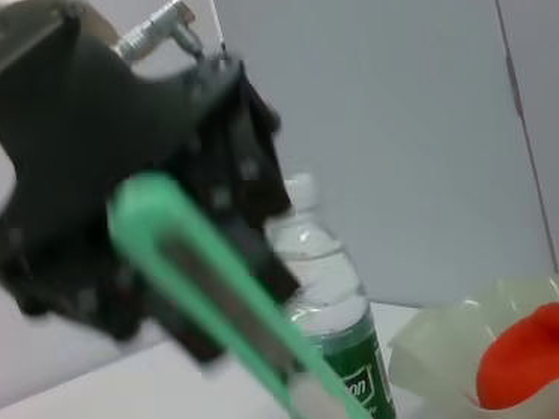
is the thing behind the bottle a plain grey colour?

yes, it's a plain light grey panel.

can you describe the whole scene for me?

a blurry black robot gripper with a green finger takes up the left side, close to the camera. behind it a clear plastic bottle with a green label stands on a white surface, and a pale, see-through bowl-like thing with a red-orange object is at the right edge. the background is a plain light grey panel.

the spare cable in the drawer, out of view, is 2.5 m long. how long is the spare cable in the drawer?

2.5 m

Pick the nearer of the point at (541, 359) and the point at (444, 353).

point at (541, 359)

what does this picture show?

a blurry black gripper with a green finger is in front of a clear bottle with a green label, next to a pale bowl-like thing with something red-orange in it.

